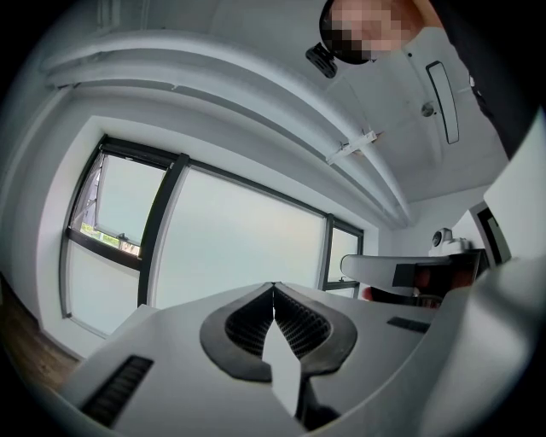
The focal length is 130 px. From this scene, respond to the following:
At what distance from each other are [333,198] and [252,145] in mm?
865

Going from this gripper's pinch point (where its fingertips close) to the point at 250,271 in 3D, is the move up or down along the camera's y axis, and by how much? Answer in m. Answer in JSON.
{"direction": "down", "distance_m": 0.399}

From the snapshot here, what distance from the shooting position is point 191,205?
898 mm

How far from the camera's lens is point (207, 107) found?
652mm

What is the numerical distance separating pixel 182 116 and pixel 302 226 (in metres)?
1.413

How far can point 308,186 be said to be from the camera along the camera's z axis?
3.368 feet

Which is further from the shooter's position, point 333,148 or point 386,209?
point 386,209

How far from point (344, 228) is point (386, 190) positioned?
71.8 centimetres

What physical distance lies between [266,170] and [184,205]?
67.9 cm

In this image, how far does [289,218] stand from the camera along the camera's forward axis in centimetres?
130.8

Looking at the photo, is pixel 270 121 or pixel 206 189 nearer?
pixel 270 121

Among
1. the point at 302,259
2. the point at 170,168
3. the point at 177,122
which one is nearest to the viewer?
the point at 177,122

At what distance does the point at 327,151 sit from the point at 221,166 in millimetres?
826

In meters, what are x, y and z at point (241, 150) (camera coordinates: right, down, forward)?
(-0.214, -0.457, 0.787)

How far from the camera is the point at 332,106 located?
539mm

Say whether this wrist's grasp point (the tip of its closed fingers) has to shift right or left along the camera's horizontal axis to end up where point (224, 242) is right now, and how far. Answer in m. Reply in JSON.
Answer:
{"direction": "left", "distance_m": 0.394}

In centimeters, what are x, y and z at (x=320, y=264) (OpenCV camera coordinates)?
(54.7, 52.4, 140.0)

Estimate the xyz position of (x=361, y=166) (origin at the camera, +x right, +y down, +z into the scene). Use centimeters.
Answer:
(76.8, -46.4, 95.0)

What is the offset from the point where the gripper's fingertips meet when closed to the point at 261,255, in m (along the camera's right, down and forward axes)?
(-0.112, 0.271, 1.005)

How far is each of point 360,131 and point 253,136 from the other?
0.734 m

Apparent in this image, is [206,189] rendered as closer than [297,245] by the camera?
Yes

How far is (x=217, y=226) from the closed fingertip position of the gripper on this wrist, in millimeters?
974

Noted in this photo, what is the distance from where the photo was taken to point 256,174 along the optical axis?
99.0 cm

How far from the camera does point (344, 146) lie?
2.607ft

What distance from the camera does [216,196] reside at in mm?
998

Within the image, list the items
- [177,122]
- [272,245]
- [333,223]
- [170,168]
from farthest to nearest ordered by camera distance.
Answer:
[333,223] → [272,245] → [170,168] → [177,122]

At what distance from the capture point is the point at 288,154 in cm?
97.8
